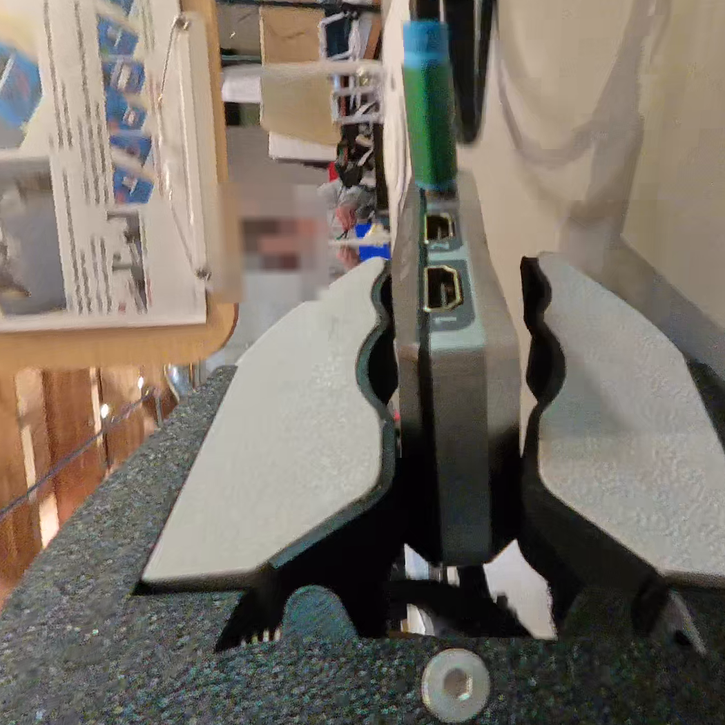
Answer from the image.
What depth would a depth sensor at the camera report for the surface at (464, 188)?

approximately 12.3 centimeters

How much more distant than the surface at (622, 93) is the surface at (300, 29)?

approximately 185.1 centimeters

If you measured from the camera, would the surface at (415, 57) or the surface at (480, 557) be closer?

the surface at (480, 557)

